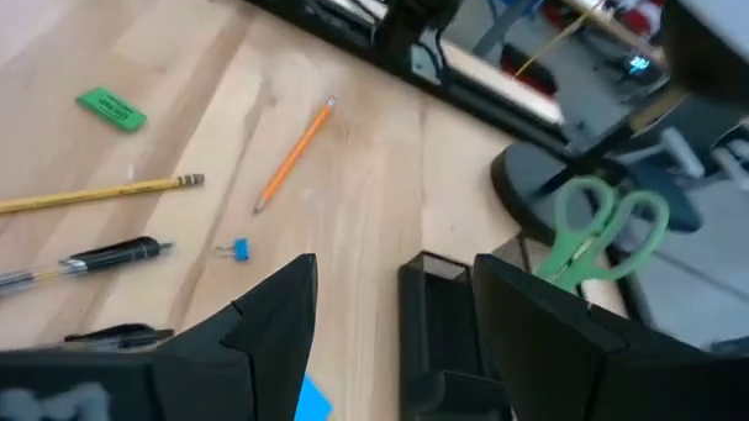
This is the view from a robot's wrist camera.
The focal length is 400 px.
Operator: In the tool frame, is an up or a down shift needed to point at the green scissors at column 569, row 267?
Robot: down
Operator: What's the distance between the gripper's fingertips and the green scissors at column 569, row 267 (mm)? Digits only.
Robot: 254
